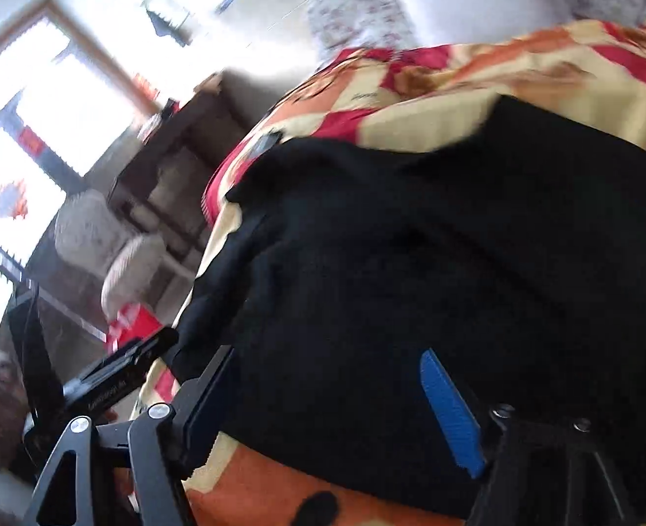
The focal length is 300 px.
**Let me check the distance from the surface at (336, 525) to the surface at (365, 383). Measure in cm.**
8.1 cm

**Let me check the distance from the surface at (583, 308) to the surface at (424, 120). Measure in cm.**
17.0 cm

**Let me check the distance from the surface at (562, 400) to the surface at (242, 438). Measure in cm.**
18.7 cm

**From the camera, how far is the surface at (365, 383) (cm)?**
14.8 cm

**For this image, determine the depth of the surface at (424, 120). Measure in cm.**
20.1 cm

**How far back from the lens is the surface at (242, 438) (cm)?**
17.4 cm

